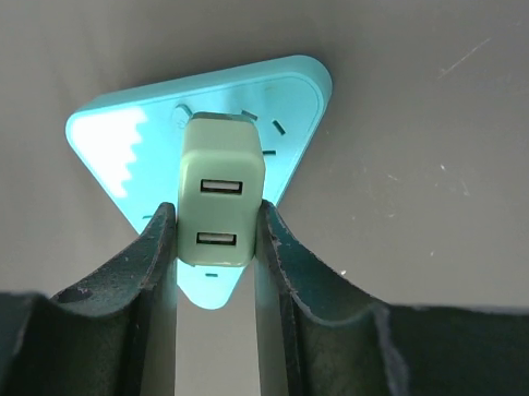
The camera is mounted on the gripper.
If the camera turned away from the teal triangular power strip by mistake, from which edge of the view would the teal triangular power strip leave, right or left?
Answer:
left
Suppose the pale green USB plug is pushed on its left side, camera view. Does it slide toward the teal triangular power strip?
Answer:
no
